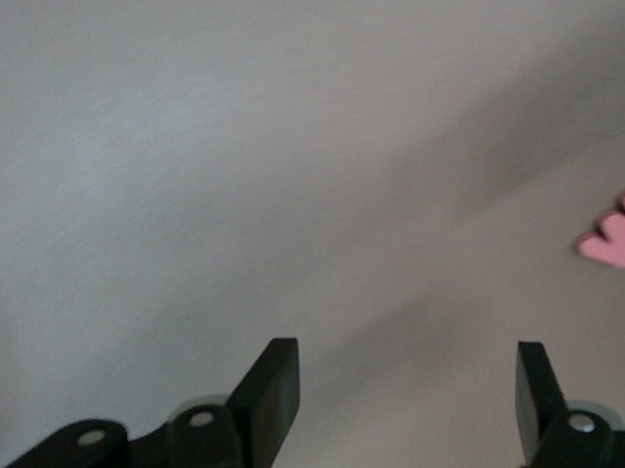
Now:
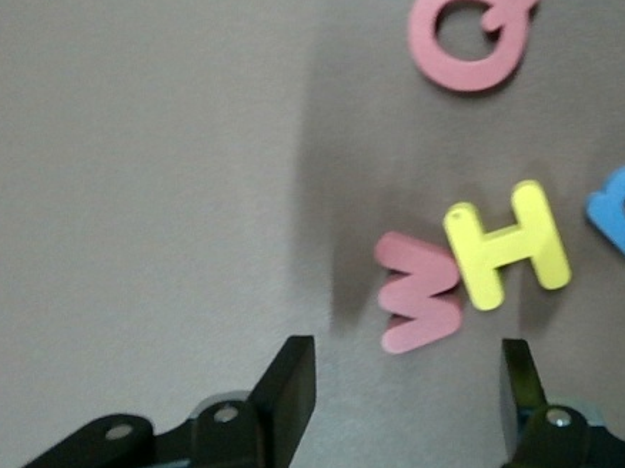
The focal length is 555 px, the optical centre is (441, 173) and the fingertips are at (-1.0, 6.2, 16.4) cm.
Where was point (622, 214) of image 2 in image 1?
out of view
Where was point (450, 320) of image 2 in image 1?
out of view
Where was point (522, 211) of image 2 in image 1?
out of view
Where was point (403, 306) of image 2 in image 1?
[611, 232]
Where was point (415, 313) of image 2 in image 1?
[613, 241]
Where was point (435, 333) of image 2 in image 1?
[613, 260]
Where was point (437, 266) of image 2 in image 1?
out of view
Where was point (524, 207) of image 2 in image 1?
out of view
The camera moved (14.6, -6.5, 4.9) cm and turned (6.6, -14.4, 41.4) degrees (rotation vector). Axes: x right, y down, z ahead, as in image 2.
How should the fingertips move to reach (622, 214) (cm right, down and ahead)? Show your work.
Same point in image 1: out of view, so can't triangulate
Depth by eye ≈ 15.6 cm
Right of the camera = (x - centre x) × depth / focal length = (622 - 441) × 15.6 / 555 = 5.1 cm
Down from the camera = (y - centre y) × depth / focal length = (214 - 173) × 15.6 / 555 = 1.2 cm
From the fingertips = (right, down, depth) - fingertips = (5.1, 1.2, 15.6) - (-1.0, 6.2, 16.4) = (6.1, -5.0, -0.8) cm
If I closed now, would that point be between the fingertips? no
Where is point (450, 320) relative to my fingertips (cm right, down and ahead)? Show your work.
Same point in image 1: out of view, so can't triangulate
Depth by eye ≈ 16.5 cm
Right of the camera = (x - centre x) × depth / focal length = (450 - 441) × 16.5 / 555 = 0.3 cm
Down from the camera = (y - centre y) × depth / focal length = (320 - 173) × 16.5 / 555 = 4.4 cm
From the fingertips = (right, down, depth) - fingertips = (0.3, 4.4, 16.5) - (-1.0, 6.2, 16.4) = (1.3, -1.8, 0.1) cm
If I closed now, would that point be between the fingertips? maybe
